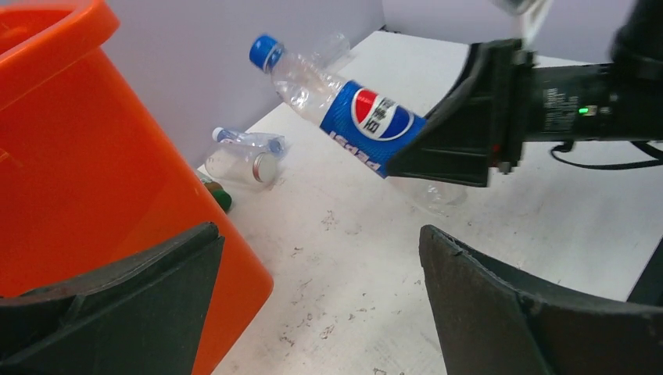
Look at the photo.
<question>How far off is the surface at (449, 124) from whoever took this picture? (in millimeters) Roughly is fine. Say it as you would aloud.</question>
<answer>Two hundred fifty millimetres</answer>
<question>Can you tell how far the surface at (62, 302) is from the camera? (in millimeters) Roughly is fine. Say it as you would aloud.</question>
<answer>Sixty-three millimetres</answer>
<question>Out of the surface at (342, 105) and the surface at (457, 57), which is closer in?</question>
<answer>The surface at (342, 105)</answer>
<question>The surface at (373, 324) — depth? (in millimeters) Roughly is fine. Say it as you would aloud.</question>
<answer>Four hundred nine millimetres</answer>
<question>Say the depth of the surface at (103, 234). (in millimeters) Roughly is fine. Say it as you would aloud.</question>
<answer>Two hundred sixty-five millimetres</answer>
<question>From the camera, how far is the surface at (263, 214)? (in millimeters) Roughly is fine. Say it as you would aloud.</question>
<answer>Five hundred eighty-three millimetres</answer>
